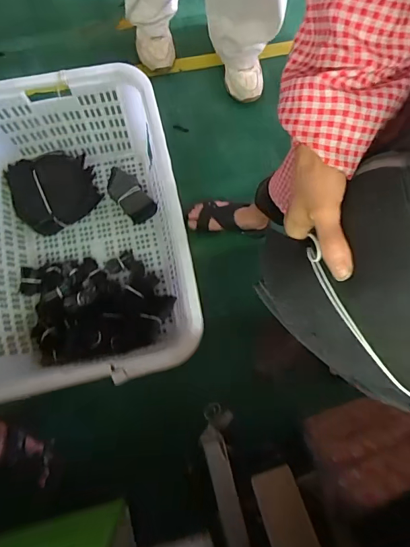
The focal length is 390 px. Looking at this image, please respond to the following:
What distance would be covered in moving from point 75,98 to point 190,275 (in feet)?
1.633

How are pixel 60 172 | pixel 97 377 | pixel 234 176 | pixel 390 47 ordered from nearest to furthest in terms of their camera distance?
pixel 390 47 < pixel 97 377 < pixel 60 172 < pixel 234 176

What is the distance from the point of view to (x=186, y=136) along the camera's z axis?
112.7 centimetres

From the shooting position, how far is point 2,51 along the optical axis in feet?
3.805

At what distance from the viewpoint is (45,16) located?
1278mm

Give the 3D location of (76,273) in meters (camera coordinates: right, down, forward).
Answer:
(-0.349, -0.001, 1.048)

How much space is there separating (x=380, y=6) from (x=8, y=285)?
0.941m

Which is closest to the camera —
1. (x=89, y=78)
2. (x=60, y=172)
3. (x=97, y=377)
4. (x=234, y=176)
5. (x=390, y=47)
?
(x=390, y=47)

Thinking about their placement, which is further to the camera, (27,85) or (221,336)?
(221,336)

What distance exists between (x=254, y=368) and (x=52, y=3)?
138.2 cm

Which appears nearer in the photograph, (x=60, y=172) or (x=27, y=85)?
(x=27, y=85)

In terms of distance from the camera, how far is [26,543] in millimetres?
838

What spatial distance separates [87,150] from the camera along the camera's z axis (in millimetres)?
1075

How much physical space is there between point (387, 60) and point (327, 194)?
107mm

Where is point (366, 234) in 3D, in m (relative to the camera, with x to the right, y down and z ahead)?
(0.122, -0.030, 0.296)

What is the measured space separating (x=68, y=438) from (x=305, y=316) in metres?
0.903

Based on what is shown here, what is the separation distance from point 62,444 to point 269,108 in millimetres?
1088

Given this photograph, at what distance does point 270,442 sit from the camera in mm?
1060

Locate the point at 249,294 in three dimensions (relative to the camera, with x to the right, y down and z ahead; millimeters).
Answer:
(131, 60, 1165)

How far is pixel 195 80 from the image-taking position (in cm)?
116.5

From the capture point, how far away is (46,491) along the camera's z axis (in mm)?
948

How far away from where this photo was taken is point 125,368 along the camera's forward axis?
2.470 feet

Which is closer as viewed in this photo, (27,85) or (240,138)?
(27,85)
